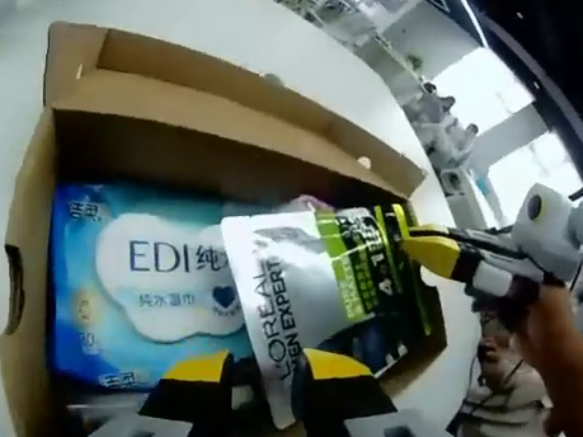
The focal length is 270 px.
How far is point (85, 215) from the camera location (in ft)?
0.358

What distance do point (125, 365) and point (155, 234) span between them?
2.93 inches

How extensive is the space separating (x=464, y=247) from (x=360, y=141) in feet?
0.617

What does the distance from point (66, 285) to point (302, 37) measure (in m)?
0.748

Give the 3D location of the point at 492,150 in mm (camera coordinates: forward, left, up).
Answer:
(3642, -3560, 1239)

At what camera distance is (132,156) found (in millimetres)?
116

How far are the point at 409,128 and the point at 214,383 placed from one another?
3.261ft

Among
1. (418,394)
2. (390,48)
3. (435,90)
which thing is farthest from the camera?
(435,90)

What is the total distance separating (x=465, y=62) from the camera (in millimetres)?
3884

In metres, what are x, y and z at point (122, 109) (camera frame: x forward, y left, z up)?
(0.099, 0.076, 0.052)

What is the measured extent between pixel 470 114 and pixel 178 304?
17.975 feet

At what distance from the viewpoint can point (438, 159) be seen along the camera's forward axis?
3.292 metres

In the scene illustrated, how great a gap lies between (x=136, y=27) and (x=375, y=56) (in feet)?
14.206

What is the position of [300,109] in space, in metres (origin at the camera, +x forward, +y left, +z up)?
(0.308, -0.012, 0.132)

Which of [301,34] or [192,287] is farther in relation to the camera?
[301,34]

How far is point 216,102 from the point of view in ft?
0.754

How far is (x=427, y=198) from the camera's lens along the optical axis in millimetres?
626

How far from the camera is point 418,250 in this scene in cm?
19.3

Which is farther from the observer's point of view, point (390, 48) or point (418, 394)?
point (390, 48)

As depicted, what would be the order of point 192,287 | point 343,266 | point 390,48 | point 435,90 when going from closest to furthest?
point 192,287
point 343,266
point 390,48
point 435,90

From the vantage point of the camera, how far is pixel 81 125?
0.281ft

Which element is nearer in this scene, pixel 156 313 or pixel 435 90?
pixel 156 313

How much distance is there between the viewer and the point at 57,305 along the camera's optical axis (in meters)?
0.080
